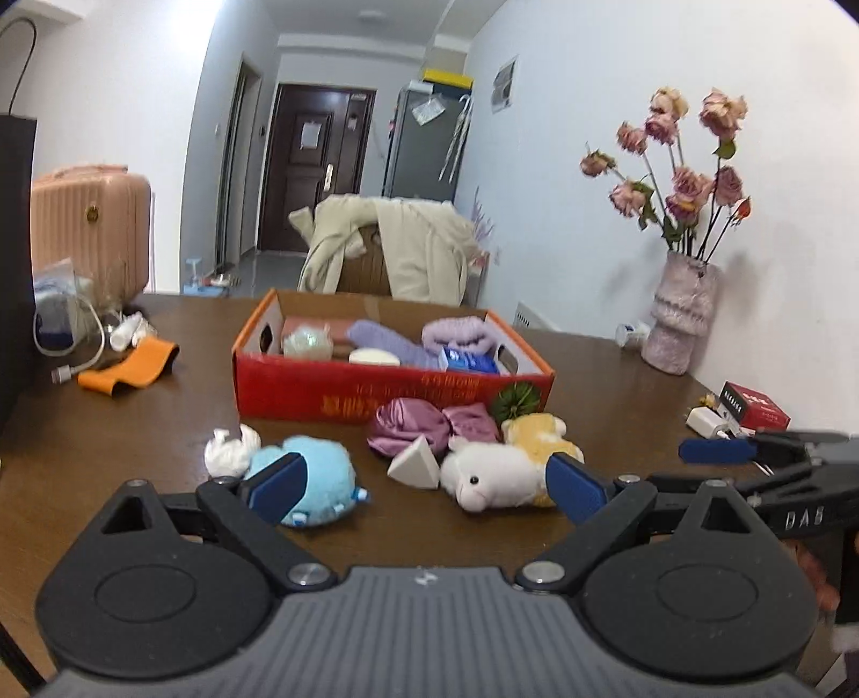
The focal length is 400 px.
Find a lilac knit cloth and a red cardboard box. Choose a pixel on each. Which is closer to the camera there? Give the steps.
Lilac knit cloth: pixel (470, 335), depth ~ 56.0 cm
Red cardboard box: pixel (275, 386), depth ~ 35.7 cm
Depths: 35.7 < 56.0
Closer to the camera: red cardboard box
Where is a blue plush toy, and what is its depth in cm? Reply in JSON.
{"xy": [332, 495], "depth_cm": 26.0}
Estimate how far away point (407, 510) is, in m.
0.299
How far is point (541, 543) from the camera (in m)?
0.283
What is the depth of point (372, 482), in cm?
32.2
